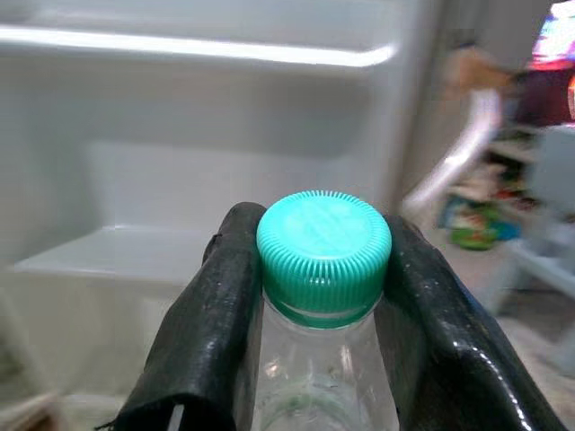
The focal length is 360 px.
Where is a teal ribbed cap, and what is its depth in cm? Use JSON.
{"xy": [324, 241], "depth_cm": 7.7}
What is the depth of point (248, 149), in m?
0.34
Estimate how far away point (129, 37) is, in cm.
24.6
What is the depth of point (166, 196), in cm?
37.6
